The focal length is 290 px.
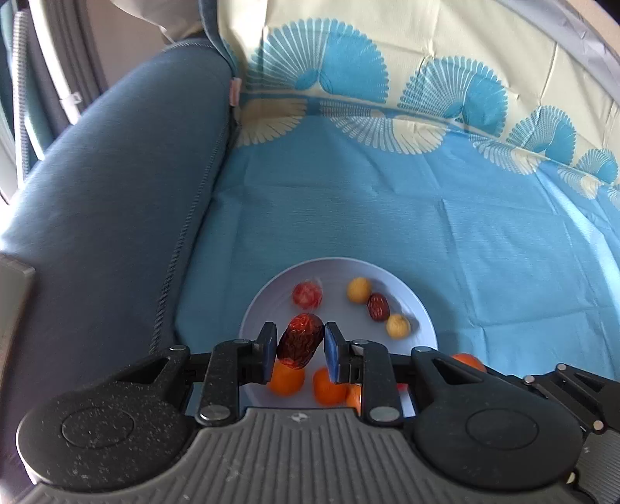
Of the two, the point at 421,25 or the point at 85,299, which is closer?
the point at 85,299

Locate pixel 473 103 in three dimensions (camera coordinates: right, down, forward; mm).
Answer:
(360, -325, 462)

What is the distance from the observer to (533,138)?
1.594 feet

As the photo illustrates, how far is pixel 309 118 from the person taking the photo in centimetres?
50.7

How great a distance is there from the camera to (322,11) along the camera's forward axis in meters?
0.36

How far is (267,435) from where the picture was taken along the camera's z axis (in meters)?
0.05

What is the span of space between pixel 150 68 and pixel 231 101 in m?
0.16

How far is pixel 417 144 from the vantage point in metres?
0.49

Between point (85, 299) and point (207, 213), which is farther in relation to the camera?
point (207, 213)

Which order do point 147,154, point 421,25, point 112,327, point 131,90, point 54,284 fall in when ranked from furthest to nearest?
point 421,25
point 131,90
point 147,154
point 112,327
point 54,284

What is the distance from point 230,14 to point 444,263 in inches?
21.53

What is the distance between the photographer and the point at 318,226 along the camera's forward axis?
37.0cm

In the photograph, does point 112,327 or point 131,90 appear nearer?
point 112,327

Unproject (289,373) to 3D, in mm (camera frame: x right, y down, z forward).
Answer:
(-11, 100, 239)

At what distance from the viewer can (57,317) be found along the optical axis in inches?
5.46

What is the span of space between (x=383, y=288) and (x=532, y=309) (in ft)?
0.80

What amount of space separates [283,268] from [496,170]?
479mm

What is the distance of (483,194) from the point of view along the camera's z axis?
0.43 m

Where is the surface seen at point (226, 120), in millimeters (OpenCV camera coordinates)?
(-129, -235, 440)

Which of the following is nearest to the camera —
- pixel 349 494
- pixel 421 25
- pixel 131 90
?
pixel 349 494

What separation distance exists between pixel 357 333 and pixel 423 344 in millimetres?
72

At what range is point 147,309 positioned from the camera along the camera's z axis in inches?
8.95

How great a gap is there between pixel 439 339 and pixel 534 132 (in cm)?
58.8
